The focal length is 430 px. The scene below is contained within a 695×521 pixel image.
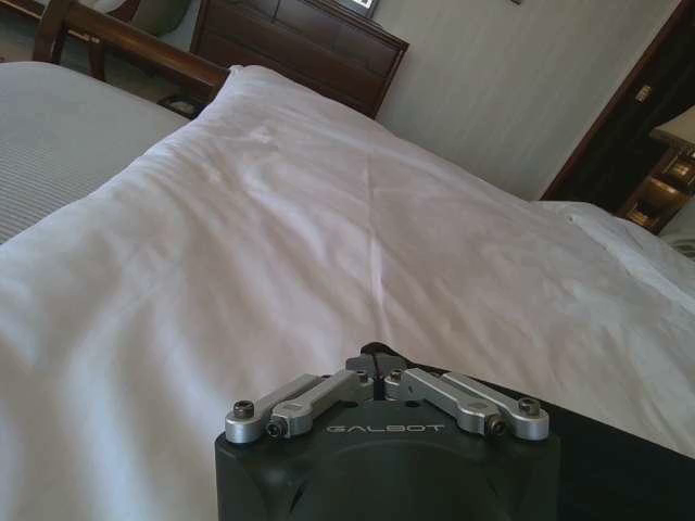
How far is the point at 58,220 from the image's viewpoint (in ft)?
1.094

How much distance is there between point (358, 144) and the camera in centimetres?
89.2

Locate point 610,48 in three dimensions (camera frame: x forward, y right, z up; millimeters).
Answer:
(2927, 1798, 1504)

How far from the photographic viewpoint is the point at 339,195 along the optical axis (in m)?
0.599

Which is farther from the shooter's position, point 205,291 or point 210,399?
point 205,291

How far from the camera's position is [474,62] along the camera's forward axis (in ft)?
9.668

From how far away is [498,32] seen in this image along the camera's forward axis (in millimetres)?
2862

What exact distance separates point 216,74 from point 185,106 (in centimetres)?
151.2

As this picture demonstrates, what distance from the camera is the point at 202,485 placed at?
0.683 ft

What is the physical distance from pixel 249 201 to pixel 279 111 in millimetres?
446

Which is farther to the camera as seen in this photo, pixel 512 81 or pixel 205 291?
pixel 512 81

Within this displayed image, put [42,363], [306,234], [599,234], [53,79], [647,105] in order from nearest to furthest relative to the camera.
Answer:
[42,363] → [306,234] → [53,79] → [599,234] → [647,105]

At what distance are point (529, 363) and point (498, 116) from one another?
306.9 centimetres

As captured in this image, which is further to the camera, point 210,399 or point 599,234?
point 599,234

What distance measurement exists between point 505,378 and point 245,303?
0.254 metres

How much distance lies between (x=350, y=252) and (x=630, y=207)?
7.716ft

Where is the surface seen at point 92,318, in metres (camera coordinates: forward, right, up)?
(0.264, -0.160, -0.033)

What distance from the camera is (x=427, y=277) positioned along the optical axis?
1.679 ft

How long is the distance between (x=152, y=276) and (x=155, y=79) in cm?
286.1

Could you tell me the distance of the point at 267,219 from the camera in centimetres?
48.3

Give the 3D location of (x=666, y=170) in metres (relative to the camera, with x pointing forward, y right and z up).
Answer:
(2.091, 1.557, 0.469)

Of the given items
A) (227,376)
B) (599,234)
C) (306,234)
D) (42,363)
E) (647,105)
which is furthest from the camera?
(647,105)

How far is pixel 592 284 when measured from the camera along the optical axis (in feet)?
2.520
